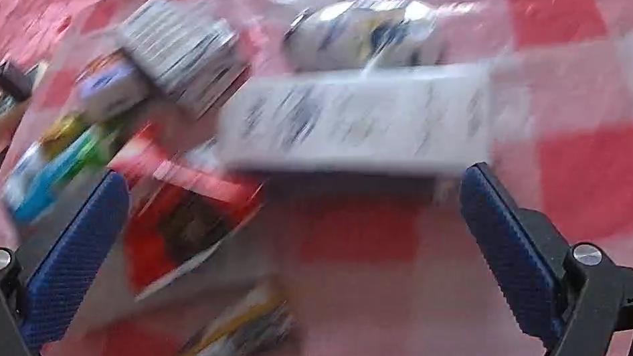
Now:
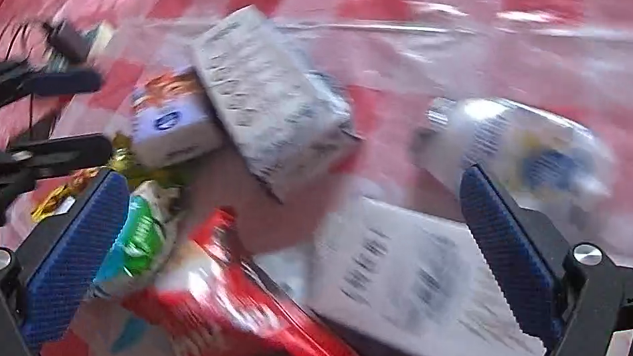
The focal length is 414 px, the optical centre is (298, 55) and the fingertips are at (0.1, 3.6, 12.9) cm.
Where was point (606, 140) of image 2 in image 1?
[440, 15]
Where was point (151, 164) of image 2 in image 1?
[95, 117]
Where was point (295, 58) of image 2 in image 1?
[194, 14]
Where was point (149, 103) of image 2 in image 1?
[88, 75]
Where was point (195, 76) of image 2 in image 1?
[121, 51]
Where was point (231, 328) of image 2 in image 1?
[158, 183]
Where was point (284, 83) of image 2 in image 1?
[187, 31]
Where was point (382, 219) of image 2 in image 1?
[262, 89]
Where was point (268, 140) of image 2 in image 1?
[177, 66]
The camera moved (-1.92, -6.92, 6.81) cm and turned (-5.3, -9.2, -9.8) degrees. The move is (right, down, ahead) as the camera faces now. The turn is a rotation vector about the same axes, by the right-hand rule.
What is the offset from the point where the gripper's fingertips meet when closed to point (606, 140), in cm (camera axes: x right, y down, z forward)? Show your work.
Match in image 1: (440, 15)
Lens distortion: too large to triangulate
Depth: about 15.4 cm
Right of the camera: about 14.7 cm
Down from the camera: about 4.1 cm
Offset = (right, down, depth) - fingertips = (14.7, 4.1, 15.4) - (0.1, 3.6, 12.9) = (14.6, 0.5, 2.5) cm
Between the fingers? no
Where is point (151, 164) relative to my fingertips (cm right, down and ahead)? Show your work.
Match in image 1: (95, 117)
Lens distortion: large, but it mostly cancels out here
With the camera's turn undone = (95, 117) rotated by (5.3, 9.2, 9.8) degrees = (169, 48)
Disparity in y = 48 - 164 = -116 px
Pixels from centre = 48 - 55 = -7 px
Depth = (focal length * move down - pixels from centre * move ahead) / disparity = (414 * (-6.92) - (-7) * 6.81) / (-116) = (-2864.88 - (-47.67)) / (-116) = -2817.21 / (-116) = 24.3 cm
Right of the camera: about -9.2 cm
Down from the camera: about 6.8 cm
Offset = (right, down, depth) - fingertips = (-9.2, 6.8, 24.3) - (0.1, 3.6, 12.9) = (-9.3, 3.2, 11.4) cm
Between the fingers? no
